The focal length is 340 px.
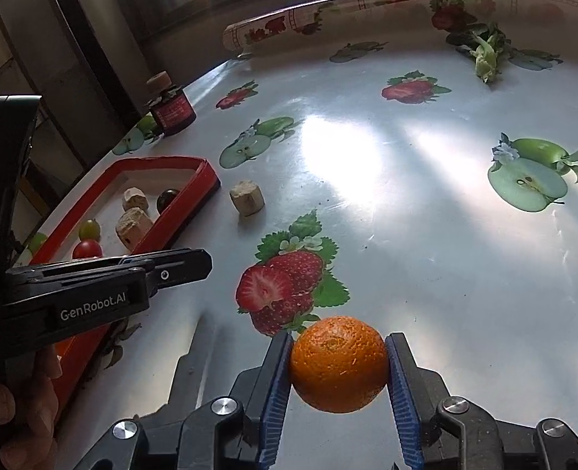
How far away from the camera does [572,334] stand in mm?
119

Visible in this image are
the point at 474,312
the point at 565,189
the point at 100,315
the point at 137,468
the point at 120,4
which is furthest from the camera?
the point at 120,4

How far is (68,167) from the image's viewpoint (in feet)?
5.841

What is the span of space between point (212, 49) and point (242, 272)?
1829mm

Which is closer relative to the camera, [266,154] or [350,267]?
[350,267]

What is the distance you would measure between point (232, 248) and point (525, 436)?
0.218m

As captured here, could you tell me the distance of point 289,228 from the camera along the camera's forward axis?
0.240 metres

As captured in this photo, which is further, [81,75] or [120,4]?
[81,75]

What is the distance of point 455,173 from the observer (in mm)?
220

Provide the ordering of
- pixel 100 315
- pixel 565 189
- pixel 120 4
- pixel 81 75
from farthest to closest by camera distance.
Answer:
pixel 81 75, pixel 120 4, pixel 565 189, pixel 100 315

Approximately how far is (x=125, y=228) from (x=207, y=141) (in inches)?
6.81

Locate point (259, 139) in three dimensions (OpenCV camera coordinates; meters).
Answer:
(-0.033, -0.101, 0.351)

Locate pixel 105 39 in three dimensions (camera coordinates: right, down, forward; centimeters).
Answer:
(-108.4, -110.8, 149.4)

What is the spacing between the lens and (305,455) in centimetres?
13.4

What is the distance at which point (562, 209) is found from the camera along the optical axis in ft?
0.544

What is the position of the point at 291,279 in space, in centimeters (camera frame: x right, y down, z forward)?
(0.2, 2.7, 20.8)

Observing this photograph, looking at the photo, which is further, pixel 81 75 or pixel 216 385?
pixel 81 75

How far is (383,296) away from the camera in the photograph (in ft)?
0.581

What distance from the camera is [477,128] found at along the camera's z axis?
0.246 meters

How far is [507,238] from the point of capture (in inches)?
6.69

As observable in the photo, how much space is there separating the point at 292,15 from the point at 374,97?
290 millimetres

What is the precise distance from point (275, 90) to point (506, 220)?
1.185 ft

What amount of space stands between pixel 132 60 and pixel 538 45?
6.678 feet
